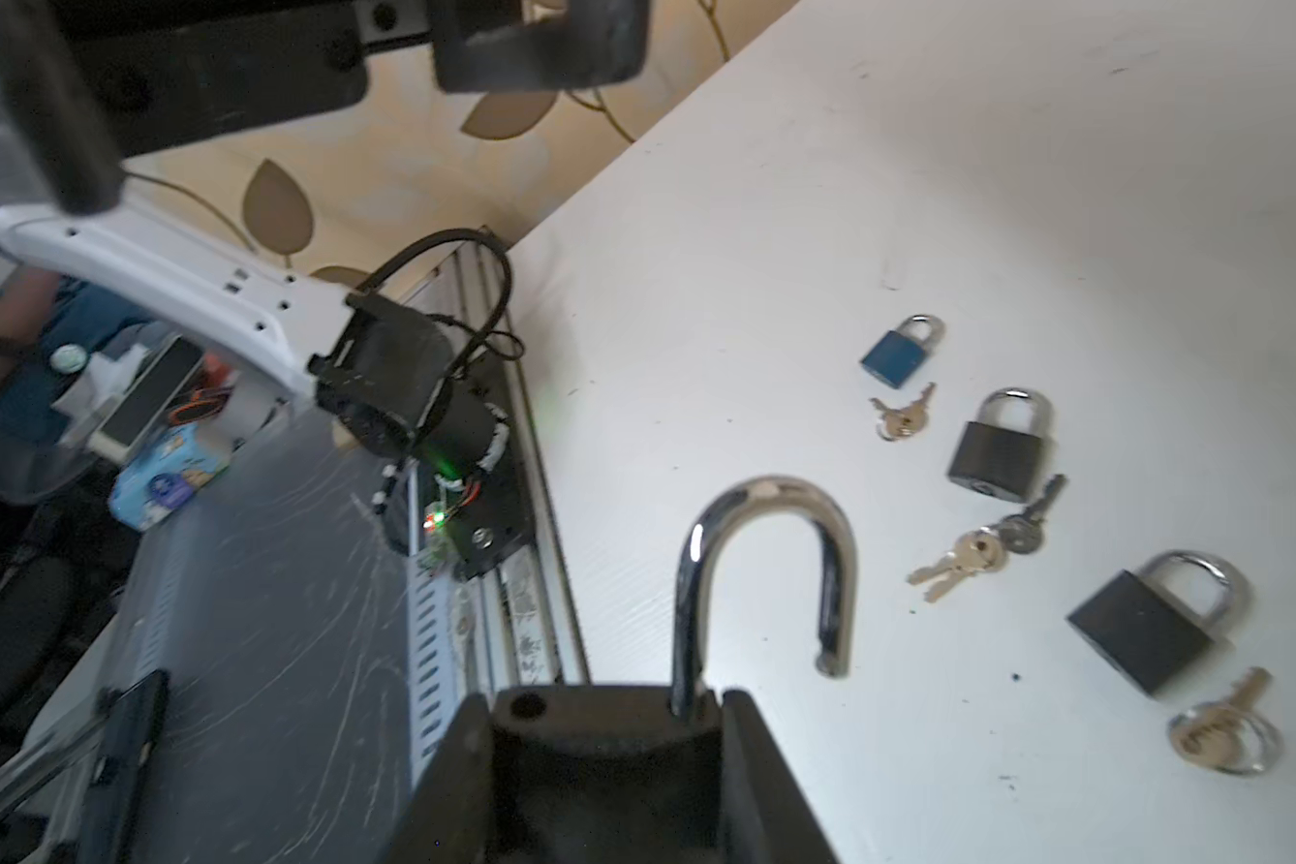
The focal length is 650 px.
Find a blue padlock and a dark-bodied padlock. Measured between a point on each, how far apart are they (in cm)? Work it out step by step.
Blue padlock: pixel (892, 359), depth ≈ 35.7 cm
Dark-bodied padlock: pixel (1138, 626), depth ≈ 23.6 cm
Offset across the image ≈ 9.8 cm
Depth offset = 35.7 - 23.6 = 12.1 cm
Straight-line distance = sqrt(offset across the image^2 + depth offset^2) = sqrt(9.8^2 + 12.1^2) = 15.6 cm
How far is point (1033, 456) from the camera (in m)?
0.287
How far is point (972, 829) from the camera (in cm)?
24.1
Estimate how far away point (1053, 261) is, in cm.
34.1
